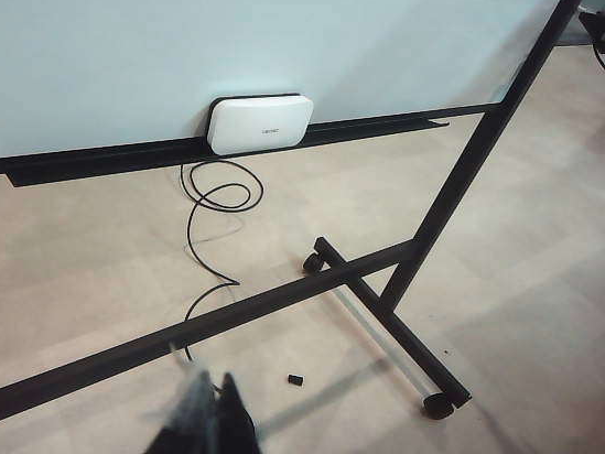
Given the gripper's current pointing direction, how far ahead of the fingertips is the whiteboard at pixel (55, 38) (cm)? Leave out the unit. 34.4
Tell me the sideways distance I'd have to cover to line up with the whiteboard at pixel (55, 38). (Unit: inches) left: 6.2
